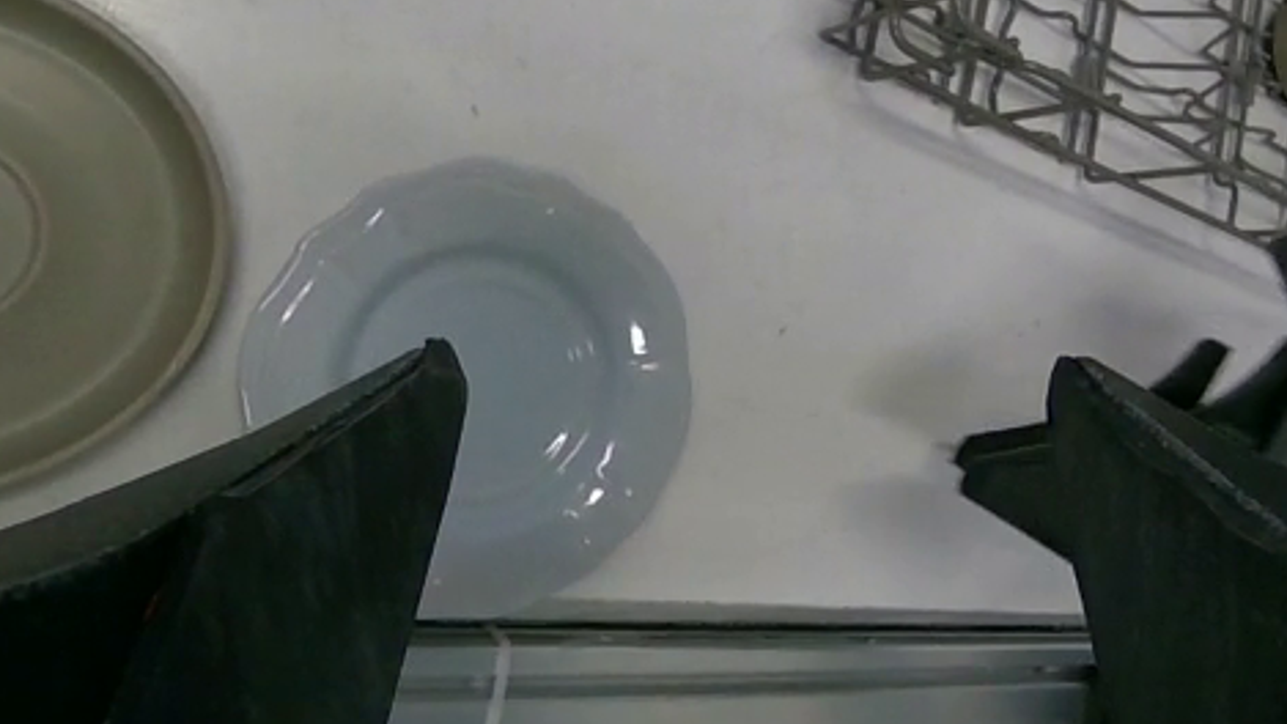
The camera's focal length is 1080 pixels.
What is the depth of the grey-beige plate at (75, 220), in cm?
30.5
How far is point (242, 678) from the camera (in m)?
0.09
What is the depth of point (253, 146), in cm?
33.3
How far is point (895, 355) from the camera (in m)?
0.47
